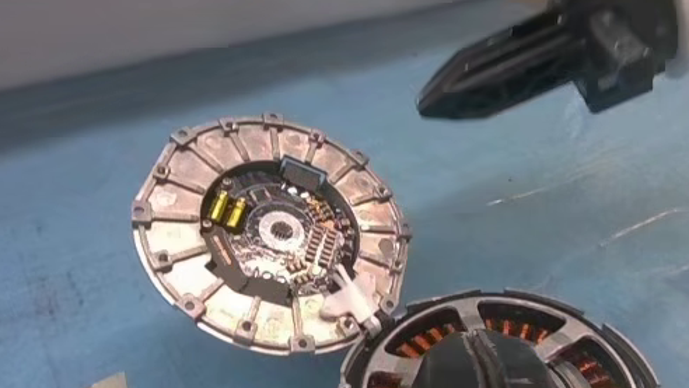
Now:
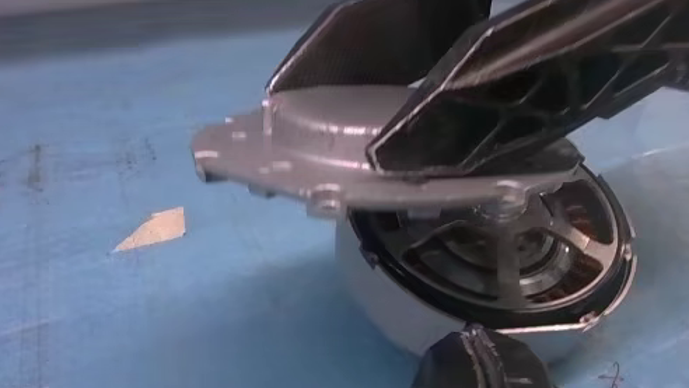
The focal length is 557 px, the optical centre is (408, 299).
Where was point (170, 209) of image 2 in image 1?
[108, 377]
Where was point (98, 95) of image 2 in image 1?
[5, 215]
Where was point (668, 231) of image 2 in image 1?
[659, 340]
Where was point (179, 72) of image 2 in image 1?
[98, 173]
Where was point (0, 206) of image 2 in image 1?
out of view
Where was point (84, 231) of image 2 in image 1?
out of view
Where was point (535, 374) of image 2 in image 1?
on the gripper
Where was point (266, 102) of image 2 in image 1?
moved
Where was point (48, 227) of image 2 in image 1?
out of view
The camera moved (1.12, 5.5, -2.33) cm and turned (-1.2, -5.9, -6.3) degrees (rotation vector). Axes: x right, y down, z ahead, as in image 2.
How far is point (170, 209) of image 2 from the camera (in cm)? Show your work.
Same point in image 1: (108, 377)
Lens distortion: small
With the camera's turn undone = (108, 377) rotated by (1.2, 5.9, 6.3) degrees = (173, 333)
Shift in y = 333 - 209 = 124 px
Pixels from centre = 333 - 299 = 34 px
Depth = (focal length · move down - pixels from centre · move ahead) / shift = (557 · 5.5 - 34 · (-2.33)) / 124 = (3063.5 - (-79.22)) / 124 = 3142.72 / 124 = 25.3 cm
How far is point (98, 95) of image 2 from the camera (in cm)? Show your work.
Same point in image 1: (5, 215)
Lens distortion: too large to triangulate
Depth by eye ≈ 35.7 cm
